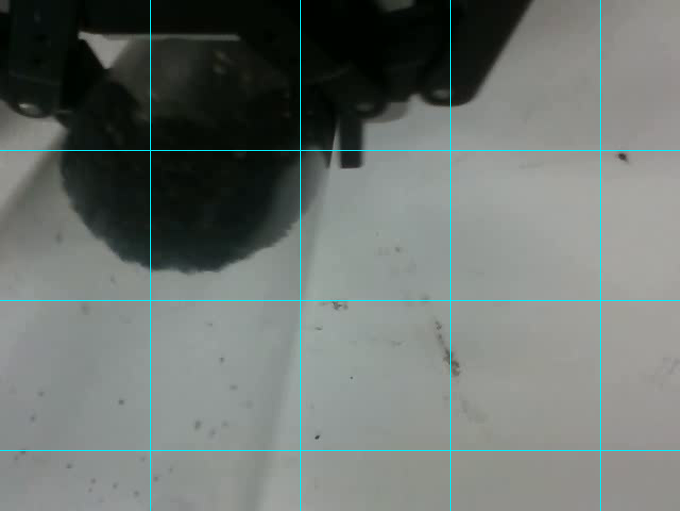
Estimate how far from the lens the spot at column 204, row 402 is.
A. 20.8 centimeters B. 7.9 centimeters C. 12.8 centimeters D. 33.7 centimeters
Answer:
D
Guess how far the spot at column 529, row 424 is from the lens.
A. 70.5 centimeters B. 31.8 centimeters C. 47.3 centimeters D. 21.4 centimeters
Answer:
B
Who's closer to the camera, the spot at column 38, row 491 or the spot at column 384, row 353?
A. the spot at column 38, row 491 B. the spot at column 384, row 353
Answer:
B
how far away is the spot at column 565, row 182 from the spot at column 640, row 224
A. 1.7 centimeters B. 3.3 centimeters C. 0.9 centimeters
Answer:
B
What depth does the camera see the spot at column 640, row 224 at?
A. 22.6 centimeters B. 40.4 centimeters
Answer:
A
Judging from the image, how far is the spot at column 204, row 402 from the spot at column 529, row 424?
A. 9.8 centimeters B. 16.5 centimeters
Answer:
B
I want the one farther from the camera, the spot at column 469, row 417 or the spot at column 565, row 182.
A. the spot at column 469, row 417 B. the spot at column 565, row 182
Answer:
A
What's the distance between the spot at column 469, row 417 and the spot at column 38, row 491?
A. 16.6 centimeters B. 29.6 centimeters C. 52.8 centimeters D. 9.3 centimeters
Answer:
B
